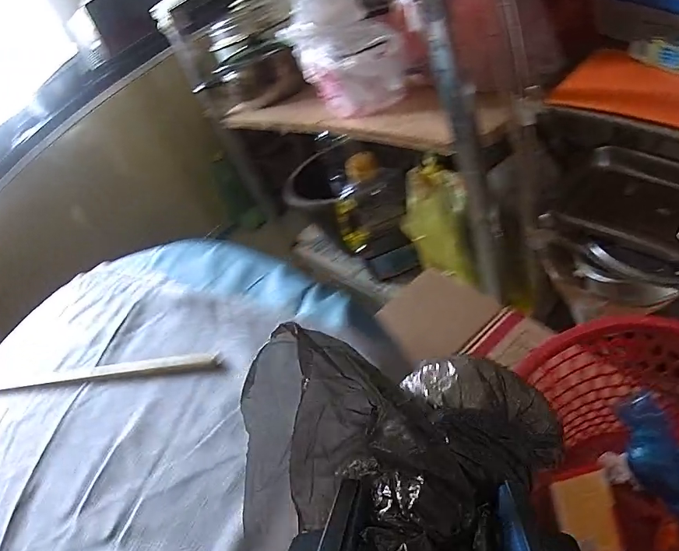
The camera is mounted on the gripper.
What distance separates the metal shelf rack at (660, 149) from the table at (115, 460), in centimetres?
77.3
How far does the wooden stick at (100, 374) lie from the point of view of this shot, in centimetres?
43.9
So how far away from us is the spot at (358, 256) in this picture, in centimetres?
94.7
